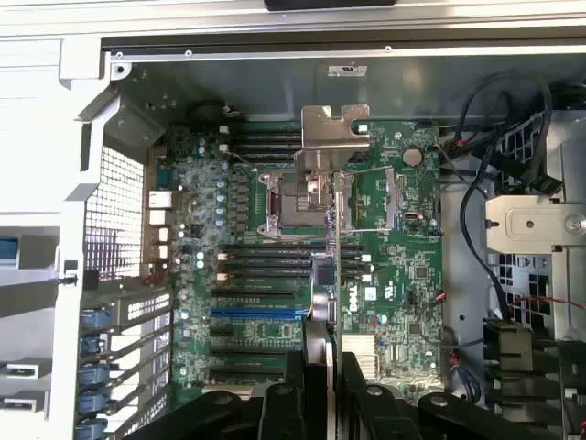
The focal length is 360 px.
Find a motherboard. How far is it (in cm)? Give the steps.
Position in the image: (247, 258)
Opposite edges: (158, 265), (440, 256)
Span in the image = sqrt((440 - 158)**2 + (265 - 256)**2) = 282 px
Real span ~ 29.4 cm
Distance = focal length * real span / span in the image = 360 * 29.4 / 282 = 37.5 cm
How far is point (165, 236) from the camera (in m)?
0.38
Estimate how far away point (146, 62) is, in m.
0.25
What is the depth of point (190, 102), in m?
0.35
